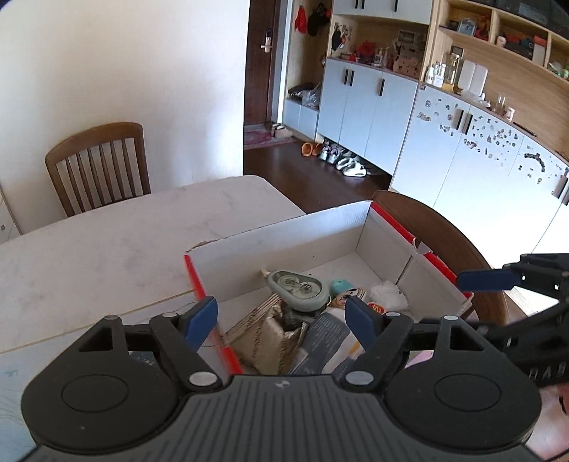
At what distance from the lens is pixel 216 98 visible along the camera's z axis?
1.12 metres

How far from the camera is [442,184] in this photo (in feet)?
5.27

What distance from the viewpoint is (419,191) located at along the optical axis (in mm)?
1800

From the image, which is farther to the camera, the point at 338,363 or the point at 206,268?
the point at 206,268

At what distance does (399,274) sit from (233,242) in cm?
24.8

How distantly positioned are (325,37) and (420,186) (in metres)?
1.93

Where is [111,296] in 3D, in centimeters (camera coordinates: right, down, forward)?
(-26.0, 9.0, 34.3)

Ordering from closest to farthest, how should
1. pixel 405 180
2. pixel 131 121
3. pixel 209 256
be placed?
1. pixel 209 256
2. pixel 131 121
3. pixel 405 180

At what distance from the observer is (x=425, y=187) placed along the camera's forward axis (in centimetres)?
174.7

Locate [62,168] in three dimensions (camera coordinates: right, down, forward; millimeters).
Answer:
(-907, -285, 804)

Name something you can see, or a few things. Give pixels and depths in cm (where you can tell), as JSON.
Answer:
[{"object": "white marble table", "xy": [107, 242], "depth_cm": 42.4}, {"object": "silver foil bag", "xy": [267, 338], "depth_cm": 27.8}, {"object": "teal toy", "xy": [341, 286]}, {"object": "wooden chair", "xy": [100, 167], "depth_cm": 93.7}, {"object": "grey-green tape dispenser", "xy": [299, 290], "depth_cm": 31.7}]

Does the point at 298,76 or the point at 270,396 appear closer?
the point at 270,396

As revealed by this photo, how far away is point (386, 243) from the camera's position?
0.38 meters

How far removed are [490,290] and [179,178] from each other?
1.35m

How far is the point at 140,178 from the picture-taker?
104.8 centimetres

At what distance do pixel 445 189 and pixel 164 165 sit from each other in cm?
177.0

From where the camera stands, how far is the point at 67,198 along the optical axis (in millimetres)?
864

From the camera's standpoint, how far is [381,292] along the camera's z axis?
14.31 inches
